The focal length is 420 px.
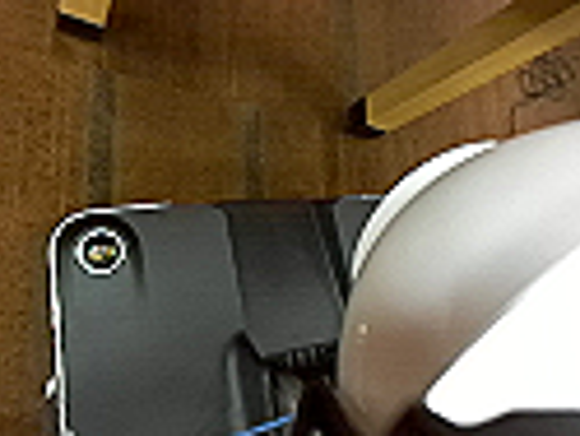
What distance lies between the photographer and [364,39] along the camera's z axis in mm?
1182

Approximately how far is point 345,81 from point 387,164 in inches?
9.78

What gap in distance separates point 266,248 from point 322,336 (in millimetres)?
158

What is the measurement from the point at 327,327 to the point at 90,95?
0.60 meters

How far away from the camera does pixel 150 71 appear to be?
0.85 m

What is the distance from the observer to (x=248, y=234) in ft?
2.12

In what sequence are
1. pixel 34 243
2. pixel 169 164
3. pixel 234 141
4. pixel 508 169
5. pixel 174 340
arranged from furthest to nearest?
1. pixel 234 141
2. pixel 169 164
3. pixel 34 243
4. pixel 174 340
5. pixel 508 169

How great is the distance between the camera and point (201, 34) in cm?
92.6

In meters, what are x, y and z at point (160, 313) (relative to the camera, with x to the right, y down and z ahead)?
(-0.160, 0.117, 0.513)

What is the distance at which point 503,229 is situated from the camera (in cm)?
10.8

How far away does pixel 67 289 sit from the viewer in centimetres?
47.1

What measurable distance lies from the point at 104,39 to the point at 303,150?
48.2 cm

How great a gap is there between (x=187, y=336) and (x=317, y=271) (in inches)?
9.46

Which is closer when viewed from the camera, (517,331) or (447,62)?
(517,331)

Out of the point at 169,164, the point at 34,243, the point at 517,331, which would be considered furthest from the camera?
the point at 169,164

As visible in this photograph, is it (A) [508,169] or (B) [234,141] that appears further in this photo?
(B) [234,141]

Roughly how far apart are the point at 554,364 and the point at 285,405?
1.447 feet

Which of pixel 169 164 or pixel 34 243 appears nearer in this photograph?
pixel 34 243

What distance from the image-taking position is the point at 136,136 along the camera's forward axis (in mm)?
815

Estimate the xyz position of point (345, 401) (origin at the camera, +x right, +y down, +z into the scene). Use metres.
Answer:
(0.017, 0.056, 0.129)

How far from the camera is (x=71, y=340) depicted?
1.514 feet

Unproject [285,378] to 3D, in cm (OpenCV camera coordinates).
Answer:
(-0.6, 19.4, 51.1)

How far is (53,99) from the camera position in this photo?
0.75m
